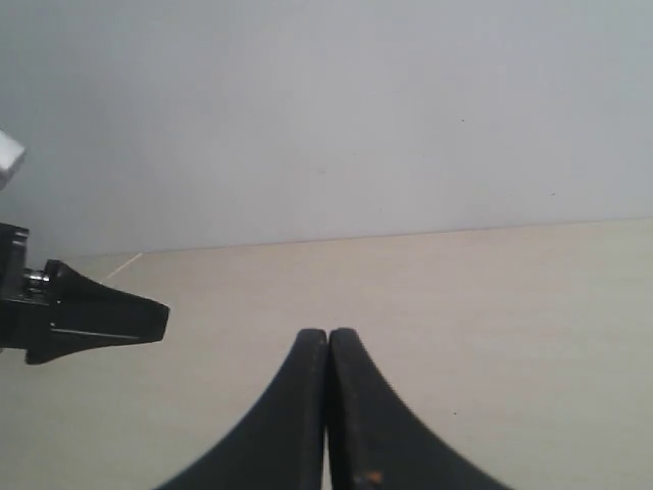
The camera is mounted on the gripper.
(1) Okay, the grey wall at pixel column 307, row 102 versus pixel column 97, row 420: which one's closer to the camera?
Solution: pixel column 97, row 420
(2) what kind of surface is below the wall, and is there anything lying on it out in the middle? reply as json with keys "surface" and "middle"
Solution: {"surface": "plain, flat, beige", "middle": "empty"}
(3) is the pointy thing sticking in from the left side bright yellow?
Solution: no, it's black
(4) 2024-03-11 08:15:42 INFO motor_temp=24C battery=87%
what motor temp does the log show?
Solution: 24 c
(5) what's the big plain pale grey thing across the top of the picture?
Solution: a wall
